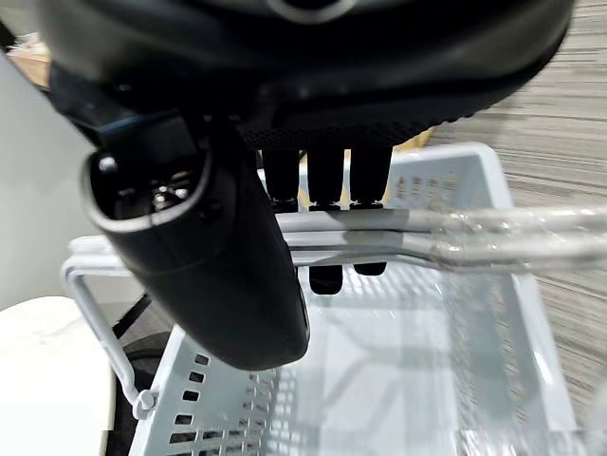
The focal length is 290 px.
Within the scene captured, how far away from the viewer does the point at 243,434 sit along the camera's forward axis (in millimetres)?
297

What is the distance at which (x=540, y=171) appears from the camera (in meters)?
0.828

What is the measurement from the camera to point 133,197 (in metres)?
0.052

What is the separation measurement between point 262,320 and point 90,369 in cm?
60.1

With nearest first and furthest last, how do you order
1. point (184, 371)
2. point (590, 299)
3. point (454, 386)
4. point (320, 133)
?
point (320, 133)
point (184, 371)
point (454, 386)
point (590, 299)

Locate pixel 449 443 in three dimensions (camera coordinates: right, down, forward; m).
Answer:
(0.144, 0.202, 0.280)

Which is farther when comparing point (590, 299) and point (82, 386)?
point (590, 299)

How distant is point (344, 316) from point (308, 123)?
1.168ft

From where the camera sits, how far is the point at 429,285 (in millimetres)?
352

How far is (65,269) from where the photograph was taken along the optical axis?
0.139 m

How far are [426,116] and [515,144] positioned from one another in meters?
1.111

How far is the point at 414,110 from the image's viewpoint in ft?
0.192

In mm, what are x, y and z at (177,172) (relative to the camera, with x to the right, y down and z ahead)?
(-23, -12, 53)

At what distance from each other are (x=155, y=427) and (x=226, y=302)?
0.218 meters

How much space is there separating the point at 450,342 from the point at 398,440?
0.117 m

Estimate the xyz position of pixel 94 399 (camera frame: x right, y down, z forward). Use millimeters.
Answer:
(-333, 260, 456)

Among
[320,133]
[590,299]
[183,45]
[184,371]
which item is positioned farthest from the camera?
[590,299]

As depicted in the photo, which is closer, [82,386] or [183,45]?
[183,45]

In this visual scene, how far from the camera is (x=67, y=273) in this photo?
0.465 feet

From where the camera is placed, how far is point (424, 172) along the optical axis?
0.935 ft

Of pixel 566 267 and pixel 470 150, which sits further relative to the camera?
pixel 470 150

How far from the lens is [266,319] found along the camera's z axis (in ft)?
0.230
